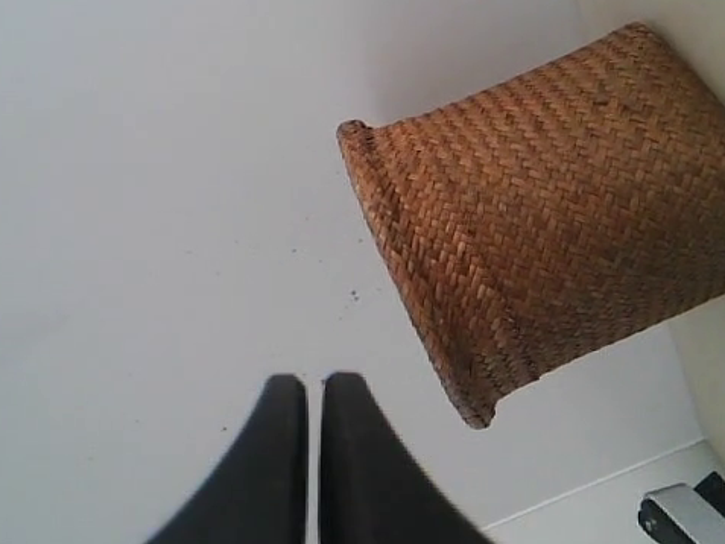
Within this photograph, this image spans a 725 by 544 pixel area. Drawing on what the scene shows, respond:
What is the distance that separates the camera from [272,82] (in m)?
0.675

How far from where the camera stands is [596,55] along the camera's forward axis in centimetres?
55.2

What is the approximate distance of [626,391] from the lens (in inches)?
42.13

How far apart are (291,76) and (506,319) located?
31.0 centimetres

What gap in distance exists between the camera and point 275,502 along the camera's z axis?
81 mm

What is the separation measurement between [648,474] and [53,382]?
0.822m

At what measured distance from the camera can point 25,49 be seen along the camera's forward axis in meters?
0.605

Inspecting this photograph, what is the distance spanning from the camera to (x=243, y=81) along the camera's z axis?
2.189 ft

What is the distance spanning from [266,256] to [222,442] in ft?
0.953

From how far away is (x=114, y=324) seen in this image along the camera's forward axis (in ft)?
2.624

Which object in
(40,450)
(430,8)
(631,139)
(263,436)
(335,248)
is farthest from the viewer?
(40,450)

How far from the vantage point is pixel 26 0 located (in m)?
0.583

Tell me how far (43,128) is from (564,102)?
1.454 feet

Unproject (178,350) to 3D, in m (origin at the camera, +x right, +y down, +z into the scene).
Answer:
(-0.208, 0.089, 0.842)

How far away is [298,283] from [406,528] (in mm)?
752

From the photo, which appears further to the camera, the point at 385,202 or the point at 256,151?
the point at 256,151

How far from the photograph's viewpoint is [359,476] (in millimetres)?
87

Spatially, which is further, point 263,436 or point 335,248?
point 335,248

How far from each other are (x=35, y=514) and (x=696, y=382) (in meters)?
0.878

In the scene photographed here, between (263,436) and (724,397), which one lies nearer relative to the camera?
(263,436)

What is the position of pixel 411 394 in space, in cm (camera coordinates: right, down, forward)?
(6.1, 15.6, 97.6)

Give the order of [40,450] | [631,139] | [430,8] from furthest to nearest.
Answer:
1. [40,450]
2. [430,8]
3. [631,139]

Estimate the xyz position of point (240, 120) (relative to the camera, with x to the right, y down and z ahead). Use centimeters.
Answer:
(-11.4, -14.2, 69.0)
